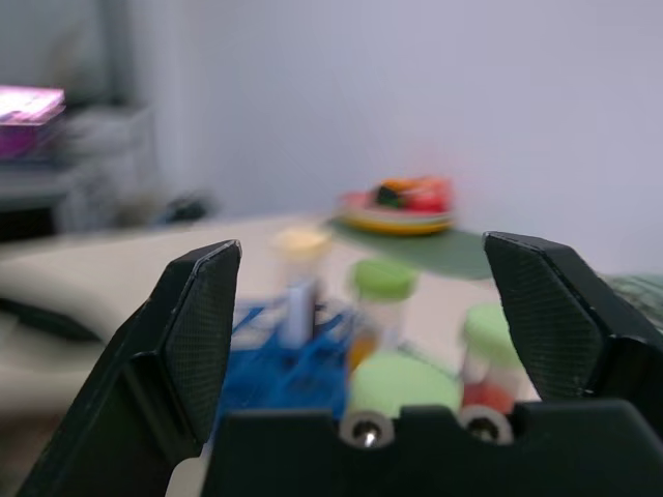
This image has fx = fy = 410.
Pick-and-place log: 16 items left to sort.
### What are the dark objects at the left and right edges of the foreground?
They are the black fingers of the gripper.

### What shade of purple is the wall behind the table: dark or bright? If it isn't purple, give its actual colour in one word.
White

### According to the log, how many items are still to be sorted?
16 items

### Can you measure the spot at <366, 198> to the point near <281, 367> in centimetres?
approx. 53.6 cm

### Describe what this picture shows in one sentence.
A blurry view past a black gripper shows a pale table with lidded containers, a blue openwork item and a dish of colourful items near a plain wall.

